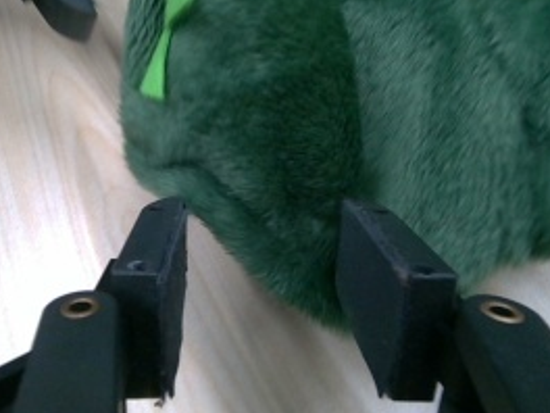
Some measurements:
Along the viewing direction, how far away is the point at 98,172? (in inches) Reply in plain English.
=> The point at 98,172 is at a depth of 7.1 in.
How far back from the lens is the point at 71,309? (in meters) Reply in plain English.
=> The range from the camera to the point at 71,309 is 0.062 m.
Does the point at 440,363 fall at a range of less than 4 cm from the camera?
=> no
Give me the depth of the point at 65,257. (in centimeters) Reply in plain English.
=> The camera is separated from the point at 65,257 by 16.1 cm.
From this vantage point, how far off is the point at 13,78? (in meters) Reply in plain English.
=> The point at 13,78 is at a depth of 0.209 m.
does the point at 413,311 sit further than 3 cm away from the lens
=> yes
